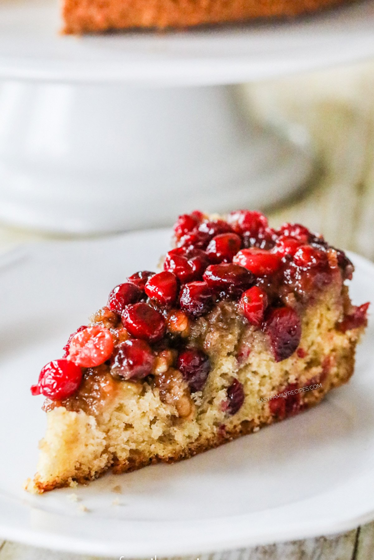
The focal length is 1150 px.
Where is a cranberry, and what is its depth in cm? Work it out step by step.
Position in the image: (283, 331)
Opposite edges: (282, 307), (284, 359)
Size in the image = sqrt((284 - 282)**2 + (359 - 307)**2) = 52 px
True size ~ 1.5 cm
Depth = focal length * true size / size in the image = 1150 * 1.5 / 52 = 33.2 cm
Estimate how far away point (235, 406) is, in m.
0.336
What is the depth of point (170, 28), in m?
0.436
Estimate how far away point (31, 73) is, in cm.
37.2
